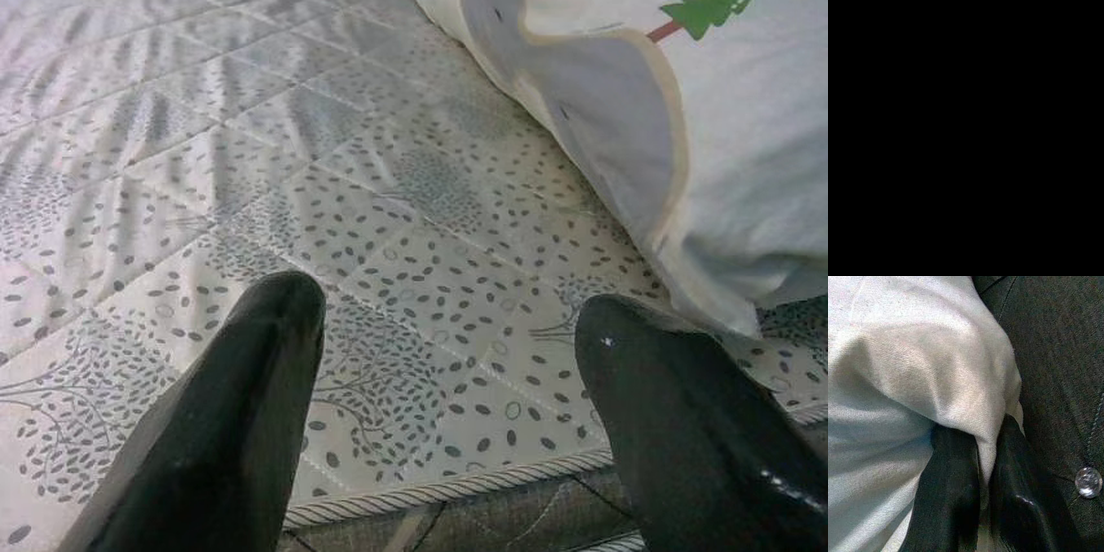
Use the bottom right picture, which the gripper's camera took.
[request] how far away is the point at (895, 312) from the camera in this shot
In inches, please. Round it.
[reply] around 3 inches
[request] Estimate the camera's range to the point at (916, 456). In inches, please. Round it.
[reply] around 3 inches
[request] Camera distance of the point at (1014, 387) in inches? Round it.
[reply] around 4 inches
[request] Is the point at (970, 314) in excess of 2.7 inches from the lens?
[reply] yes
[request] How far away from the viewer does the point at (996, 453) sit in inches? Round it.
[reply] around 3 inches
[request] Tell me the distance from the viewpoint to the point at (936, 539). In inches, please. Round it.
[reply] around 2 inches
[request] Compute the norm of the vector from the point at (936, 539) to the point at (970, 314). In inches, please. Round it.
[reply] around 3 inches
